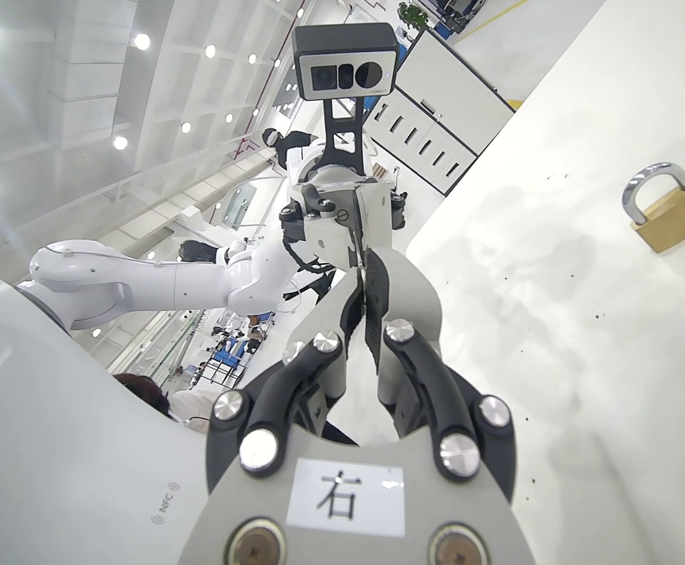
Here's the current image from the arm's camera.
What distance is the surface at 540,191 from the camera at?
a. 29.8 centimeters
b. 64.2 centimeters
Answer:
a. 29.8 centimeters
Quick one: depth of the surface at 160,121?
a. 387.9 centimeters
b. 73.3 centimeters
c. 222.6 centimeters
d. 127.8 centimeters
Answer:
a. 387.9 centimeters
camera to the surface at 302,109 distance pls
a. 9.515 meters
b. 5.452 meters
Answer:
b. 5.452 meters
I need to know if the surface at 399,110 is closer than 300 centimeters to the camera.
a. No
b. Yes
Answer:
b. Yes
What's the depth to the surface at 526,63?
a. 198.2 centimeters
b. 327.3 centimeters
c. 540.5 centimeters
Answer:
a. 198.2 centimeters
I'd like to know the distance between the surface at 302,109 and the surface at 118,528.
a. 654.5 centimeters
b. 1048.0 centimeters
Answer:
a. 654.5 centimeters
